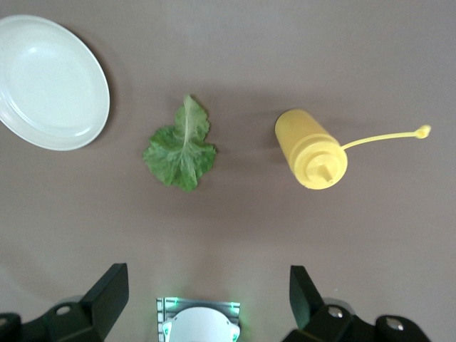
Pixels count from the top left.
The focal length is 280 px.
Q1. Pushing the cream-white plate at [54, 90] from its left side in the image, would it travel toward the edge or the middle of the photo?
A1. The middle

Q2. For someone behind the camera facing the same way, is the yellow squeeze bottle at [315, 156] on their left-hand side?
A2. No

Q3. If a person looks straight into the lens, is the lettuce leaf at [178, 156] on their left side relative to the yellow squeeze bottle at [315, 156]?
A3. No

Q4. If you stood where the camera is, facing the same way, which way, left or right, would you turn your head to look straight at the cream-white plate at [54, 90]?
A4. Left

